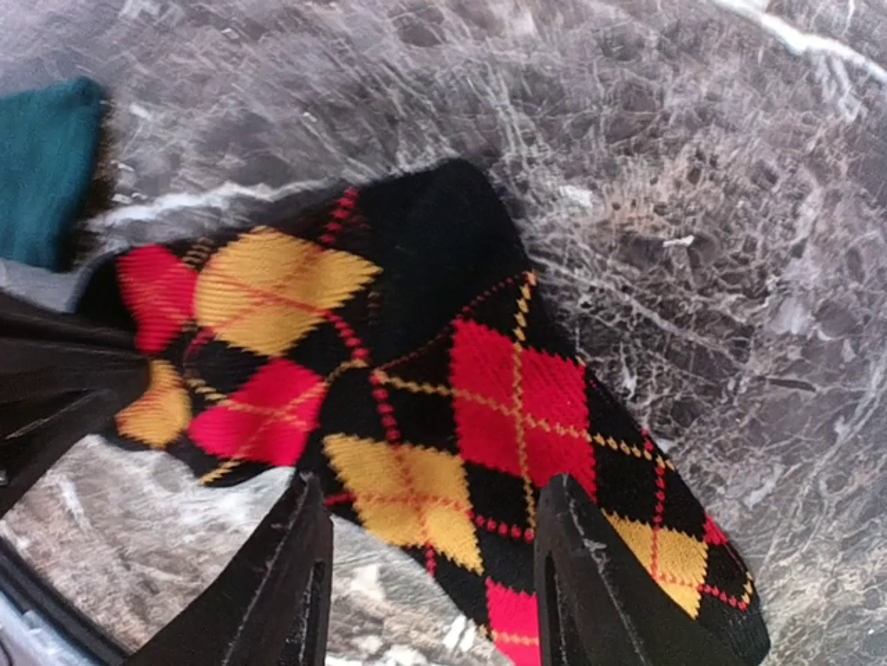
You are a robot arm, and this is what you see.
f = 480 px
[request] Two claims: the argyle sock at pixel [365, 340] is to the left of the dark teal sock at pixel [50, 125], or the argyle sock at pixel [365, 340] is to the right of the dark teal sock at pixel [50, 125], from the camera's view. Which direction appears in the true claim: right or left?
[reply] Right.
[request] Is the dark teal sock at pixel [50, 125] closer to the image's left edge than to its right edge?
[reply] Yes.
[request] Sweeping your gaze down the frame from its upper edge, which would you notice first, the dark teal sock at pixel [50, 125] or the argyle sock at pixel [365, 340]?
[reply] The dark teal sock.
